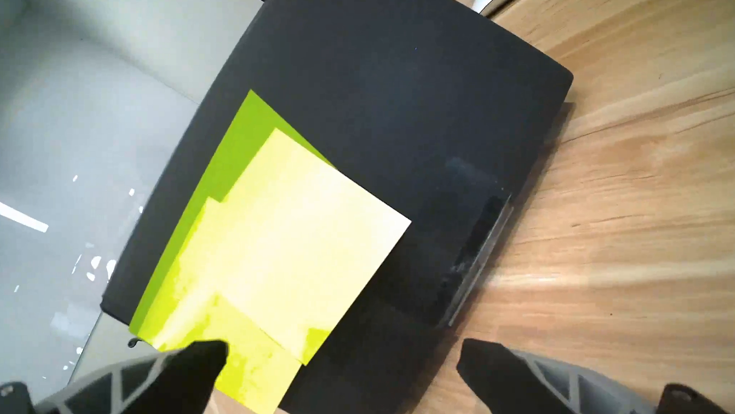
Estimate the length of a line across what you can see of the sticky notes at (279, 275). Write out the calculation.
Real size ≈ 8.9 cm
Opposite edges: (186, 207), (340, 319)
Apparent size = √((340 − 186)² + (319 − 207)²) = 190 px
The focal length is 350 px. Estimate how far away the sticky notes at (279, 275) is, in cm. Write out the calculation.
Depth = focal length × real size / apparent size = 350 × 8.9 / 190 = 16.4 cm
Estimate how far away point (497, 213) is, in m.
0.162
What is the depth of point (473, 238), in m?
0.162
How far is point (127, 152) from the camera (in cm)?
238.5
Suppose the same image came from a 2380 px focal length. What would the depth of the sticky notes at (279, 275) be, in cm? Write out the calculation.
Depth = focal length × real size / apparent size = 2380 × 8.9 / 190 = 111.5 cm
